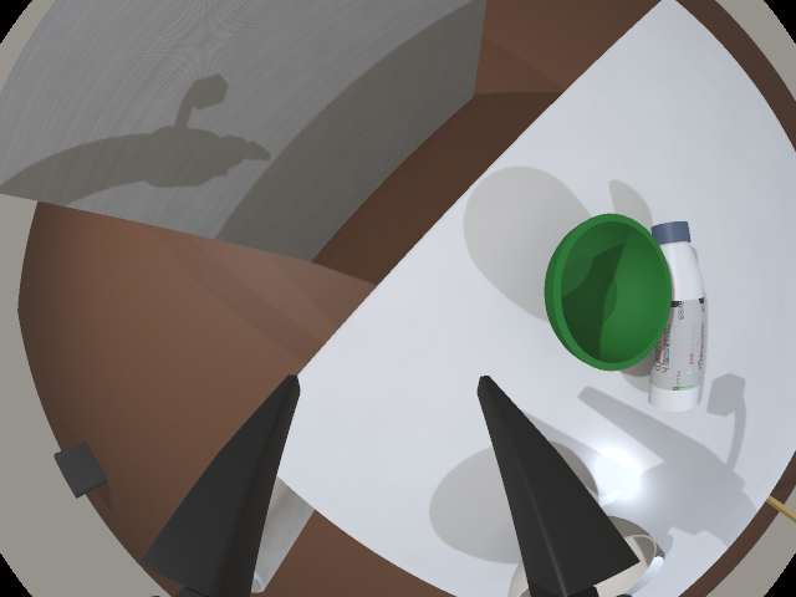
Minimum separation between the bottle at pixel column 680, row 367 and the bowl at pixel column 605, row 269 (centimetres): 1
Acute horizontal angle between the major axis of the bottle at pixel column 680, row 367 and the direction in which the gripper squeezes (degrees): 84
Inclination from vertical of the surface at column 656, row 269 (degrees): 5
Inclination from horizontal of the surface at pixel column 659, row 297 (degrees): 86
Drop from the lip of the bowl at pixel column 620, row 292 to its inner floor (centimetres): 4
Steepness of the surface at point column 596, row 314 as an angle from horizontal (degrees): 0
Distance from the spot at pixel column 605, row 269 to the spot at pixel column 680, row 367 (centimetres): 9
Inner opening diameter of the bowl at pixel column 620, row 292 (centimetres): 8
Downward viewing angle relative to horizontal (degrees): 83
